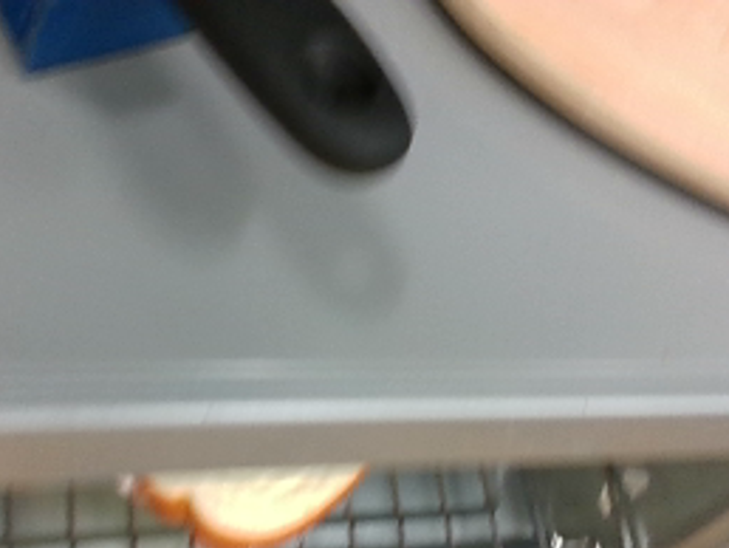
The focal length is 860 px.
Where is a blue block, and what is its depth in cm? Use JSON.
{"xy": [55, 32], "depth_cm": 18.1}
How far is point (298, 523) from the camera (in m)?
0.268
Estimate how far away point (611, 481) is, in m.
0.329
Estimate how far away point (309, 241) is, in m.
0.198
